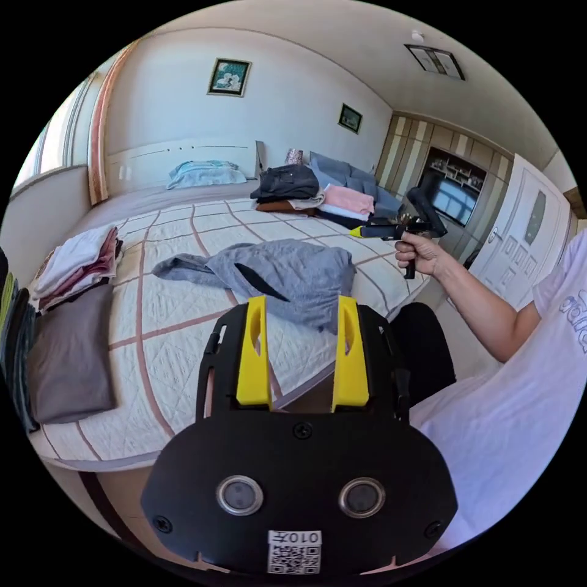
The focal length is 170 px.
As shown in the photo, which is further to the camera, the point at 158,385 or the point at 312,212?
the point at 312,212

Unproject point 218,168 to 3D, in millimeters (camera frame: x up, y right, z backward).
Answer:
(1438, -841, -1449)

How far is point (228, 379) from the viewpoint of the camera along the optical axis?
0.067 metres

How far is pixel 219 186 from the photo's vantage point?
132.8 cm

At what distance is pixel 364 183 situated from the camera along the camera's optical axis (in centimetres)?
286.8

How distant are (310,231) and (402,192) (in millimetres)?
4039

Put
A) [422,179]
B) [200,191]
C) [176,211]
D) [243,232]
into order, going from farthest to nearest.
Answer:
[422,179]
[200,191]
[176,211]
[243,232]

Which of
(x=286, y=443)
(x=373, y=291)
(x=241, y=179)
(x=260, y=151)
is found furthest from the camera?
(x=260, y=151)

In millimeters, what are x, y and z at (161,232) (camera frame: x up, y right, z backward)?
(261, -524, -520)

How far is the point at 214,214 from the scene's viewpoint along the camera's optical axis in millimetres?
719

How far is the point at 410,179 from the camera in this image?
2.783m

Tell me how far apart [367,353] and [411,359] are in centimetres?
46.9

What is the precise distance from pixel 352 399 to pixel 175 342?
0.962 feet

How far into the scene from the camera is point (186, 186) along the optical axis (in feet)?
4.195

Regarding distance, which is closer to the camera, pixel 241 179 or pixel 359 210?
pixel 359 210

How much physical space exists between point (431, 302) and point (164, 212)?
2.735m

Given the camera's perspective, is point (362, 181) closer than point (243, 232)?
No

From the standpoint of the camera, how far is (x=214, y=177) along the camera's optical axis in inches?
56.23

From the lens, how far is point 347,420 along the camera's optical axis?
48mm

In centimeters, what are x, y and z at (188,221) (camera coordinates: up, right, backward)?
(33.8, -46.4, -61.6)

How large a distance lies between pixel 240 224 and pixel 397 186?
14.016ft

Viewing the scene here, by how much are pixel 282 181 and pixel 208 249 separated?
1.904 feet

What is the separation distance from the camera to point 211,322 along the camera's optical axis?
11.35 inches
